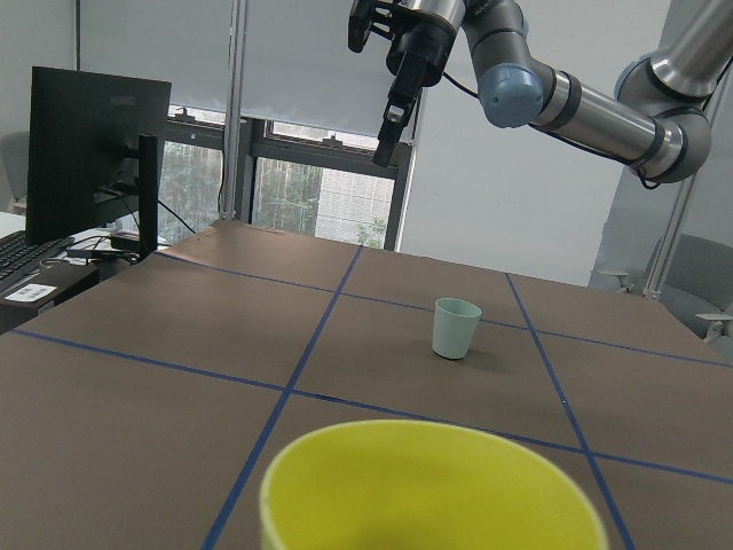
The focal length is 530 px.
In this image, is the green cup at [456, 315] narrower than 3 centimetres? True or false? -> false
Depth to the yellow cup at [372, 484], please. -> about 5.6 inches
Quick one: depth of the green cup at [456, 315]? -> about 33.6 inches
